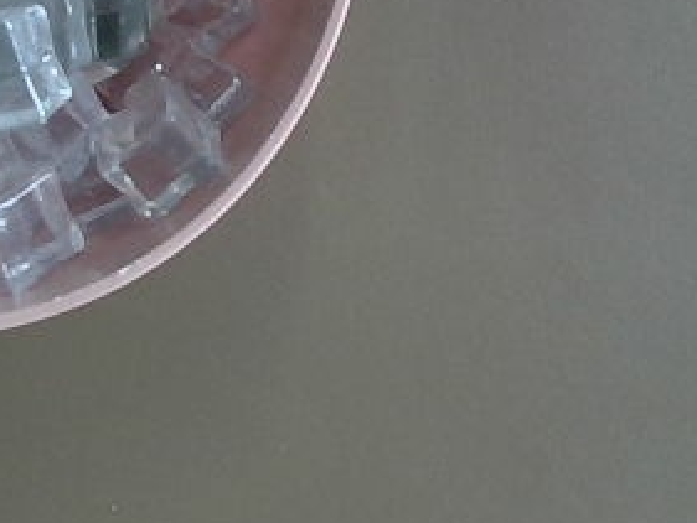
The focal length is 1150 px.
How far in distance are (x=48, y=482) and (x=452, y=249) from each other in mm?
143

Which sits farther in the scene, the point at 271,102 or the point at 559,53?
the point at 559,53

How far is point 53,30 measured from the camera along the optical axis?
25.2 centimetres

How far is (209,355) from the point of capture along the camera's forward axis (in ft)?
1.14

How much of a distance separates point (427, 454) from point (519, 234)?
0.07 meters

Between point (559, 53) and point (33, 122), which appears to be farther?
point (559, 53)

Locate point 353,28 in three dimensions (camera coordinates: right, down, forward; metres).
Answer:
(0.001, -0.070, 0.346)

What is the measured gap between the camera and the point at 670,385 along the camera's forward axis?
1.223 feet

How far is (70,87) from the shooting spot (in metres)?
0.26

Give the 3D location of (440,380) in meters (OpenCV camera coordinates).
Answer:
(0.028, 0.037, 0.360)

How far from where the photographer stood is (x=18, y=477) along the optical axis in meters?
0.34

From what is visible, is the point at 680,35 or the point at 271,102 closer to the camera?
the point at 271,102

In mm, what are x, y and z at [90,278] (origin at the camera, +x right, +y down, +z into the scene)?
(-57, 4, 250)

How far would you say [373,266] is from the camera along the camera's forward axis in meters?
0.35

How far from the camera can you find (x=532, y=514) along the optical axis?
36.9 centimetres

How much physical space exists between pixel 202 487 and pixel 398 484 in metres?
0.06

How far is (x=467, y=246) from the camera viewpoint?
358mm

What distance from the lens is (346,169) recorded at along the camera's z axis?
1.147ft

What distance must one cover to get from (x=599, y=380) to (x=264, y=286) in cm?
11.0

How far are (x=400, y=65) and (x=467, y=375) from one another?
0.10 meters

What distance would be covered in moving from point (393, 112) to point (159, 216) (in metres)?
0.11
